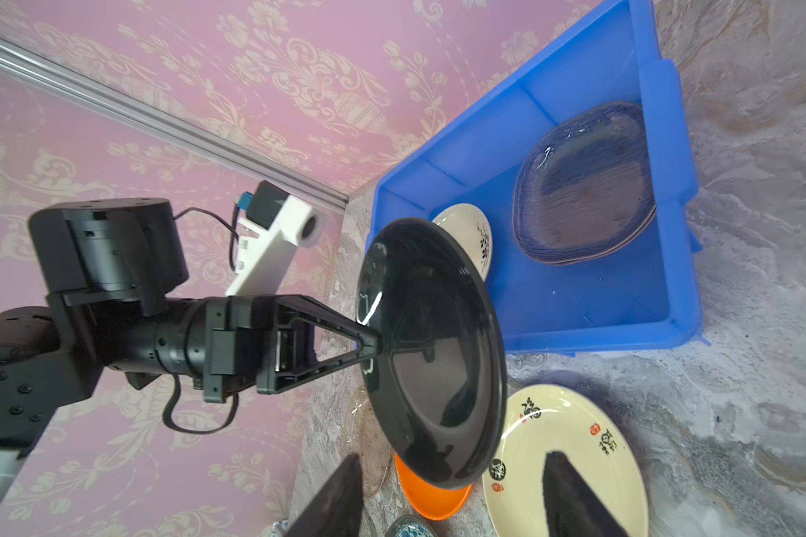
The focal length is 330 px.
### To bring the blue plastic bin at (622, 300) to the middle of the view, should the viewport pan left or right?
right

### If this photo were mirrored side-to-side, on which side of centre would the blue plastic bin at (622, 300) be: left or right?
left

